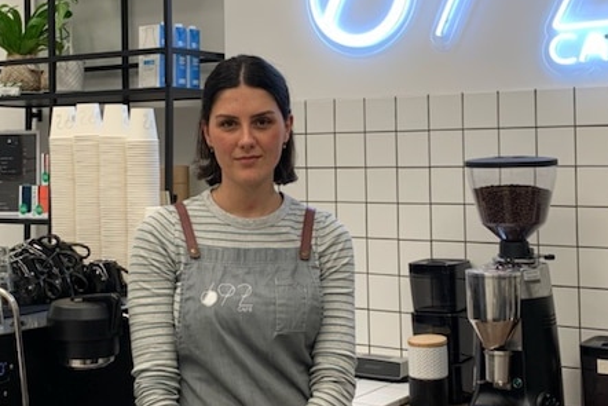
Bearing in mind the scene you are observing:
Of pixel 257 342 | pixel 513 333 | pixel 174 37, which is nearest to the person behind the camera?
pixel 257 342

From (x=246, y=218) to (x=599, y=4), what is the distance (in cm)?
126

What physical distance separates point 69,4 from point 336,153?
4.06 ft

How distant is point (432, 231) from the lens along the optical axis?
9.25 feet

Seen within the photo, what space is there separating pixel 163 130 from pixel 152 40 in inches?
12.9

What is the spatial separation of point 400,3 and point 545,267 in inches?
36.5

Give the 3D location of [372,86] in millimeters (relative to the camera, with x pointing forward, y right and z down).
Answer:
(2919, 195, -335)

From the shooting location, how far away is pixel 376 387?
272 cm

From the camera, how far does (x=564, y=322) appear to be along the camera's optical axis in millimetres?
2605

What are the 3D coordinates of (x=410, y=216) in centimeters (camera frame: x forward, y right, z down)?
(286, 30, 4)

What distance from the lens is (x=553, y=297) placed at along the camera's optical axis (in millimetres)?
2462

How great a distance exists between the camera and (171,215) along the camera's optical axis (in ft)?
5.79

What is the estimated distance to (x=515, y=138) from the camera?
2.68m

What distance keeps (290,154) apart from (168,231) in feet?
0.93

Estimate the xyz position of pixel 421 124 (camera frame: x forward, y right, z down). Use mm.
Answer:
(2833, 328, -218)

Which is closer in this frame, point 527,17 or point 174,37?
point 527,17

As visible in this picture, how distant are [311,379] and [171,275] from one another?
0.99 ft

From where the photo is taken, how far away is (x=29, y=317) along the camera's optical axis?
73.9 inches

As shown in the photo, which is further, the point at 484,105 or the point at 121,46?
the point at 121,46

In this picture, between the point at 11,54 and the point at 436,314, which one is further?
the point at 11,54

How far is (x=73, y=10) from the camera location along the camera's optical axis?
365 cm

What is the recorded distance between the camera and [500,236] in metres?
2.41

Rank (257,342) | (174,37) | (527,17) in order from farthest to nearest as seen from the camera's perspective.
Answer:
(174,37) → (527,17) → (257,342)
